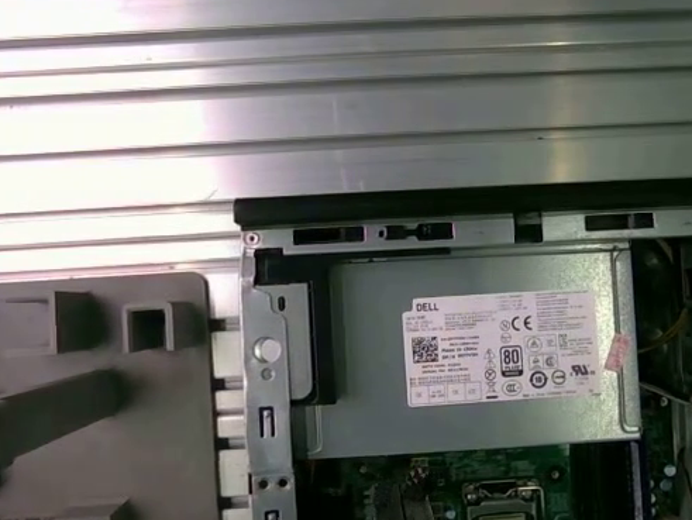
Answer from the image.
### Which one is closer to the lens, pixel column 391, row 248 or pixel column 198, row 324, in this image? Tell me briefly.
Closer: pixel column 391, row 248

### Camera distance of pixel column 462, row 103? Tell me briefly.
Depth: 387 mm.

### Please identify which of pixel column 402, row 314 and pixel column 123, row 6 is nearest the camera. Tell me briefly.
That's pixel column 402, row 314.

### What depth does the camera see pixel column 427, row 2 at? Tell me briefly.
394 mm.

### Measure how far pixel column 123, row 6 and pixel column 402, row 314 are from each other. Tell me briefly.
I get 318 mm.

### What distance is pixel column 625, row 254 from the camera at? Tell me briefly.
Roughly 219 mm from the viewpoint.

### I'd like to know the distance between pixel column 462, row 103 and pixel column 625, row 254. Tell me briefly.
I'd say 201 mm.

